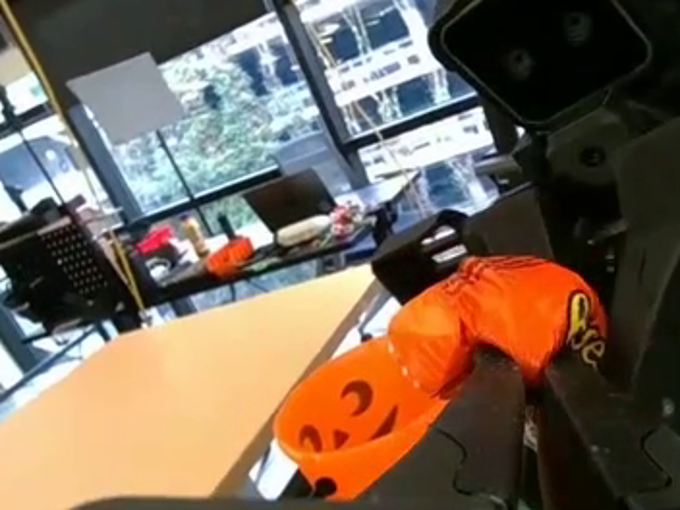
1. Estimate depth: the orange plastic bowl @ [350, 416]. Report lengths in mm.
579 millimetres from the camera.
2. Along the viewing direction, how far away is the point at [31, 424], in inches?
The camera is 46.1 inches from the point at [31, 424].
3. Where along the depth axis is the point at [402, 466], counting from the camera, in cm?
Depth: 6.5 centimetres.
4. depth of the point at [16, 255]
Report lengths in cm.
The camera is 241.9 centimetres from the point at [16, 255].
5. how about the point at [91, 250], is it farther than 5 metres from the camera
no
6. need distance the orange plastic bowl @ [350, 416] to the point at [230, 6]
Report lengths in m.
Roughly 3.267 metres.
